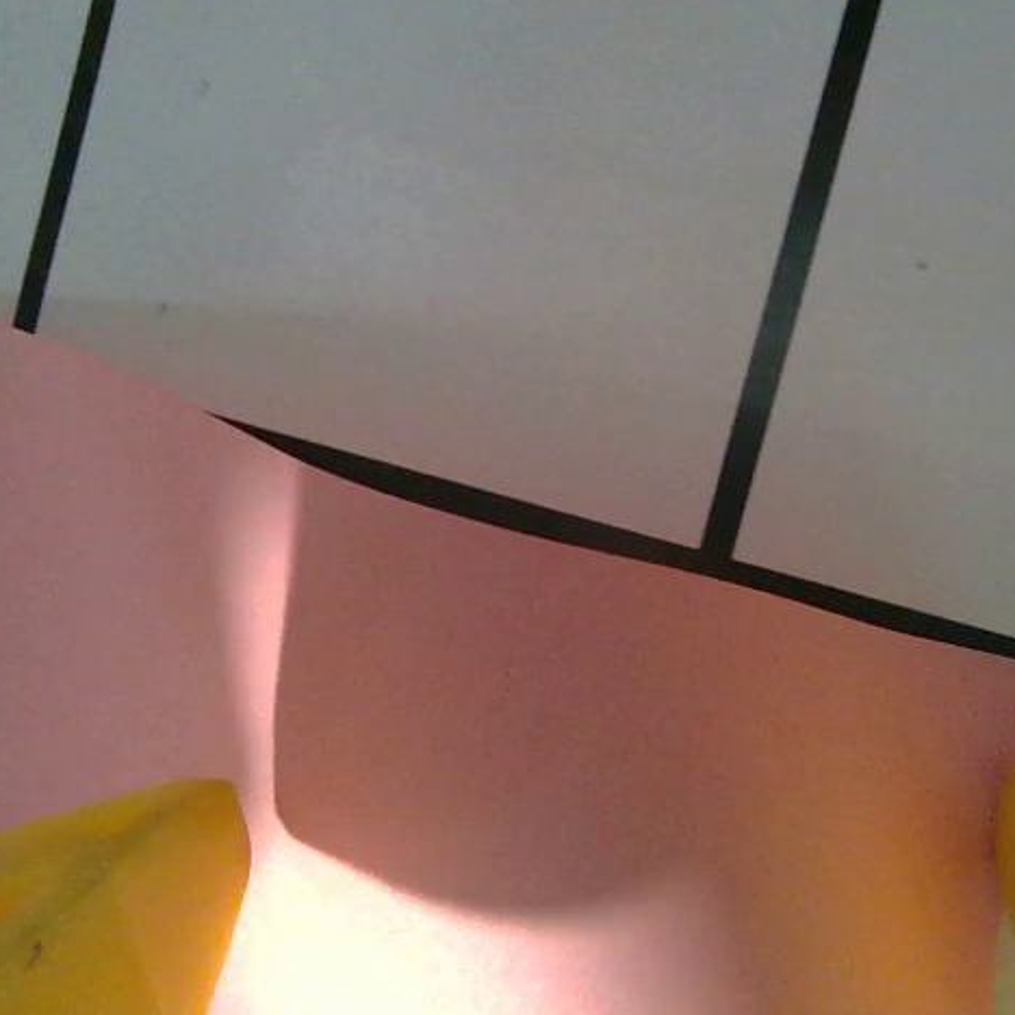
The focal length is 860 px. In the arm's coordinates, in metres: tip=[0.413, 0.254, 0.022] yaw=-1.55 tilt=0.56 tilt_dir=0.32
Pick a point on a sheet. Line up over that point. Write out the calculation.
Sheet: pixel (619, 690)
Going straight down, the gripper lands at: (627, 797)
Error right in the image ≈ -0.001 m
Error up in the image ≈ 0.013 m
Image right, in the arm's axes = (cos(yaw), sin(yaw)) = (cos(-1.55), sin(-1.55)) = (0.021, -1.000)
Image up, in the arm's axes = (-sin(yaw), cos(yaw)) = (1.000, 0.021)
Move = error right * image right + error up * image up = -0.001 * (0.021, -1.000) + 0.013 * (1.000, 0.021) = (0.013, 0.001) m
New position = tip + move = (0.413, 0.254) + (0.013, 0.001) = (0.426, 0.255) m
Length of the move = sqrt(0.013^2 + 0.001^2) = 0.013 m
Lined up already (within 0.02 m)? 0.013 < 0.02, so yes
